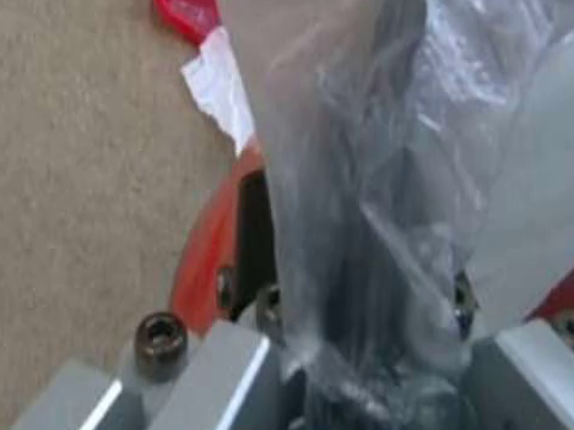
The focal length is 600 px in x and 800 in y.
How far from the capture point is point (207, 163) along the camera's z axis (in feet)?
1.508

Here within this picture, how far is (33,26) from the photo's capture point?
0.419 m

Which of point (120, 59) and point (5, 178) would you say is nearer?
point (5, 178)

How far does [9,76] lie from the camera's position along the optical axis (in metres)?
0.399

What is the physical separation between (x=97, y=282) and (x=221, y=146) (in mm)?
129

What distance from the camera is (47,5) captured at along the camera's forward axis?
42.8 cm

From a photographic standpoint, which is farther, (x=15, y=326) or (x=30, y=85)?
(x=30, y=85)

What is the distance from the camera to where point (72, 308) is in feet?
1.243

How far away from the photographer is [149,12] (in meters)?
0.472

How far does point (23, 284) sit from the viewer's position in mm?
368

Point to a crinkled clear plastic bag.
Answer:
(420, 25)

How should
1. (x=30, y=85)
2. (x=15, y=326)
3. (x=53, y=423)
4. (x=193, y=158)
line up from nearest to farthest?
1. (x=53, y=423)
2. (x=15, y=326)
3. (x=30, y=85)
4. (x=193, y=158)

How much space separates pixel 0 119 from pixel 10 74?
1.09 inches

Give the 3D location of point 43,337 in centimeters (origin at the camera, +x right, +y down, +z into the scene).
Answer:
(-14.9, 5.6, 36.6)

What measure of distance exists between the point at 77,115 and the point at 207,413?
372 millimetres

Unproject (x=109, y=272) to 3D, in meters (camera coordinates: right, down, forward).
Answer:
(-0.119, 0.028, 0.398)

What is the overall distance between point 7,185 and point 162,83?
0.131m

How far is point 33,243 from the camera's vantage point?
1.239 feet
